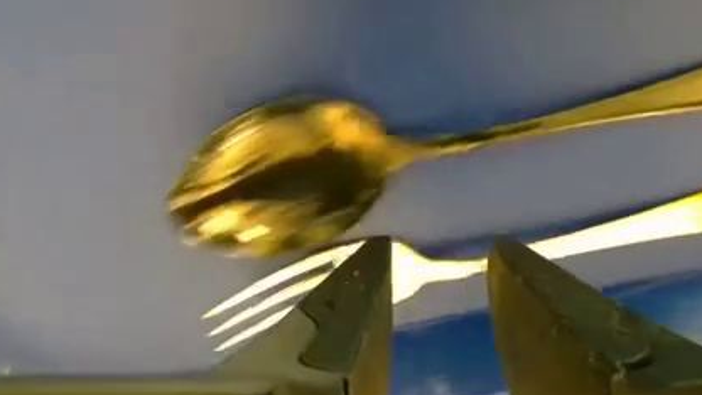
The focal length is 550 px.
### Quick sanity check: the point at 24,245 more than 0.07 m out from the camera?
Yes.

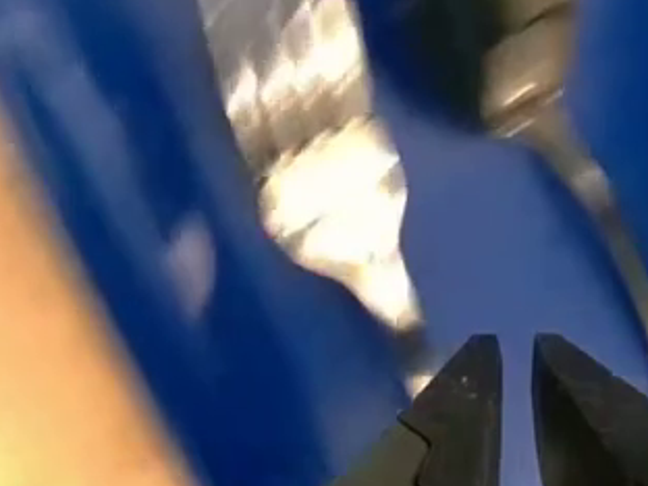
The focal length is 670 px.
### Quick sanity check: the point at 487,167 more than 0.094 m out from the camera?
Yes.

